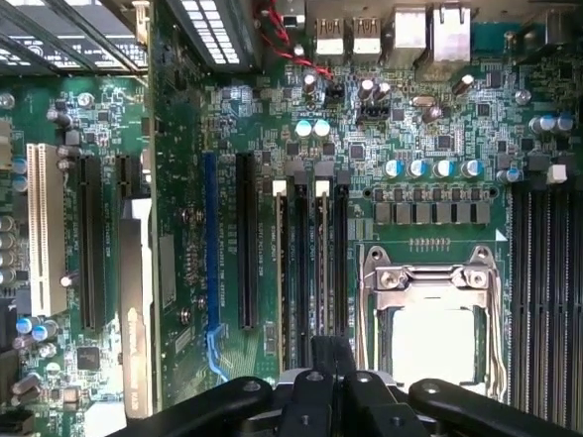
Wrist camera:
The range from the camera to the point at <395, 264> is 8.0 inches.
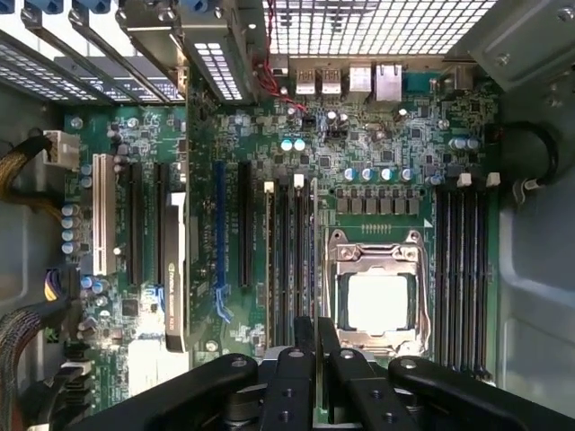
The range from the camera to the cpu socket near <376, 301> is 10.0 inches.
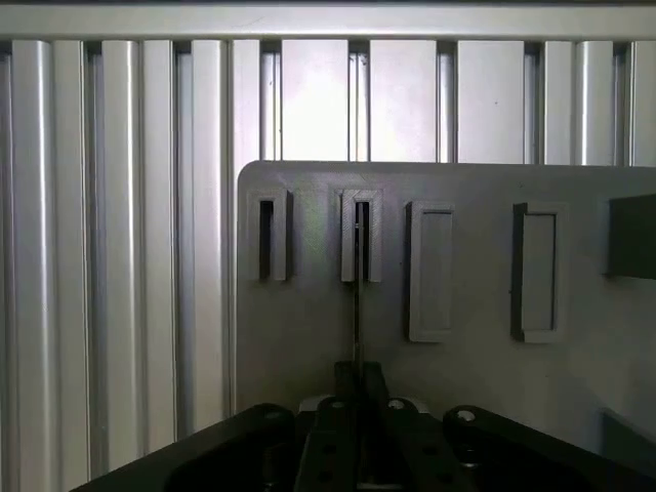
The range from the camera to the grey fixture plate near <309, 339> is 6.9 inches.
